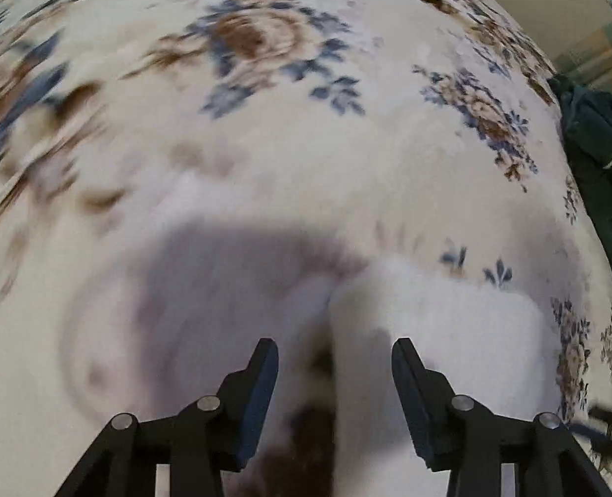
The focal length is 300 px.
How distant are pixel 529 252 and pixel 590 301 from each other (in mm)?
243

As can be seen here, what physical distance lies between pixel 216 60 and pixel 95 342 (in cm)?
19.9

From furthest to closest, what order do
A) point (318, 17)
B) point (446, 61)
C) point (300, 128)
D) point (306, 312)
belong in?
point (446, 61) → point (318, 17) → point (300, 128) → point (306, 312)

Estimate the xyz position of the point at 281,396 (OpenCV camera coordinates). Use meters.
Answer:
(-0.014, 0.076, 0.143)

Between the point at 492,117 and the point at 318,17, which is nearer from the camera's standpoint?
the point at 318,17

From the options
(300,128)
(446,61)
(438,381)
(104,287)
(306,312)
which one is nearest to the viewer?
(438,381)

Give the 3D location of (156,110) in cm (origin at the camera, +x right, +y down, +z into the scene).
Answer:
(-9.5, -8.7, 16.0)

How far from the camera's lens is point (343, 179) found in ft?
0.650

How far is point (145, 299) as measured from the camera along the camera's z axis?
0.435 feet

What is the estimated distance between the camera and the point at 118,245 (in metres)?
0.134

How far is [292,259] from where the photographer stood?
16.9cm

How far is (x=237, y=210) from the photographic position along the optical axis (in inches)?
6.46

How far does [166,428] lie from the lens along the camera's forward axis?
0.068 m

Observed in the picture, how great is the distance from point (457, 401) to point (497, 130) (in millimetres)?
384

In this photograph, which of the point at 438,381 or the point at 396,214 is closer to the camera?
the point at 438,381

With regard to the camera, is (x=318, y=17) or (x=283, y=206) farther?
(x=318, y=17)

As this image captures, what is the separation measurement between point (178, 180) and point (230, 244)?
4.8 centimetres

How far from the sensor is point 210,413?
71mm

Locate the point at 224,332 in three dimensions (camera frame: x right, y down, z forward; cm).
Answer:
(-4.1, 4.1, 14.3)

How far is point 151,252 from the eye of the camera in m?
0.140

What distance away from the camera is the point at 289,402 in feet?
0.471

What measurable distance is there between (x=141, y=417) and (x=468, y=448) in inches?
5.40

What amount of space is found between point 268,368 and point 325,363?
0.065 metres
